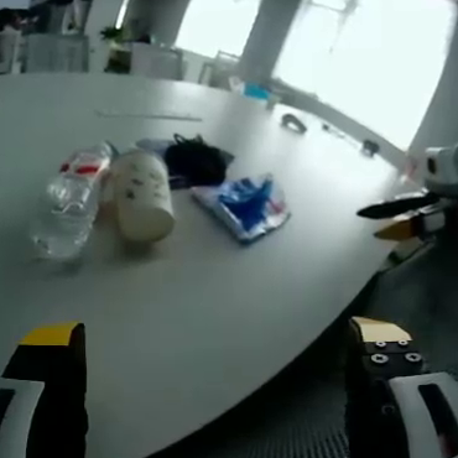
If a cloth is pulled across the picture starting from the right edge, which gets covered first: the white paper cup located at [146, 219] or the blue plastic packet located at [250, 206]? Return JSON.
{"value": "the blue plastic packet"}
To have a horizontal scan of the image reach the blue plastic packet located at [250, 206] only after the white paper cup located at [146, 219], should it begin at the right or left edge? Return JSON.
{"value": "left"}
